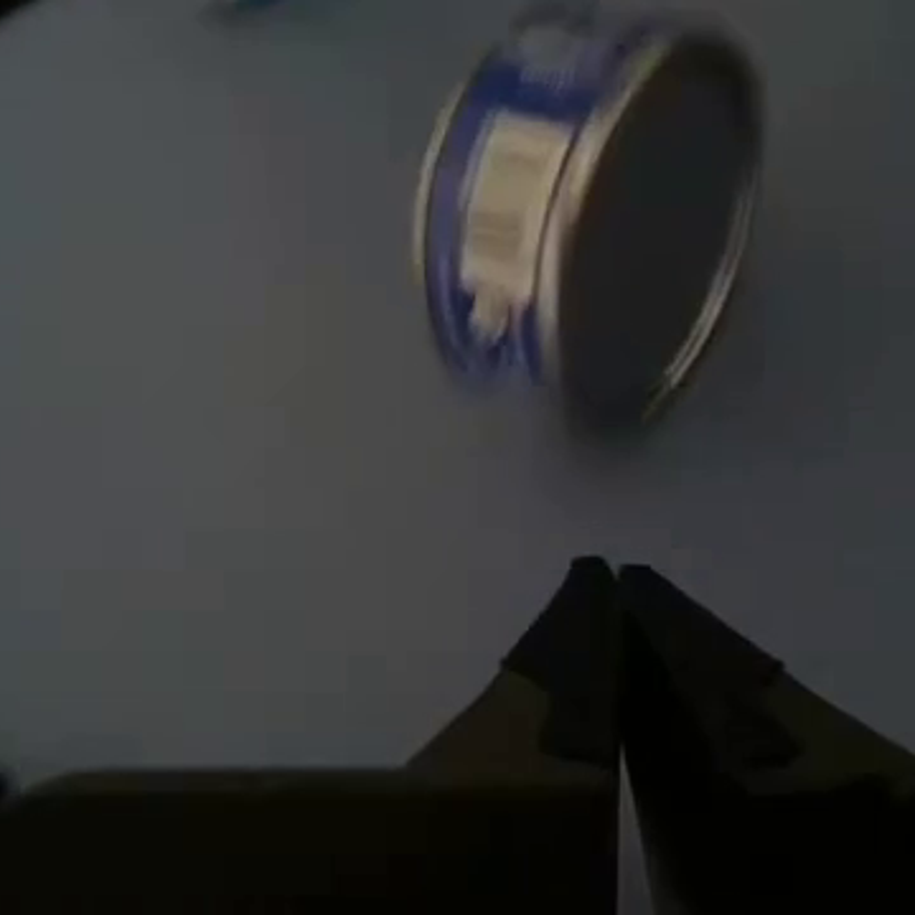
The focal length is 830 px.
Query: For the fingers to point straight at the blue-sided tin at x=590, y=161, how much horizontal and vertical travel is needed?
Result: You'd go 0.4cm left and 5.6cm up.
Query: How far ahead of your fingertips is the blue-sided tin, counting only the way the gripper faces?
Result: It's 5.6cm.
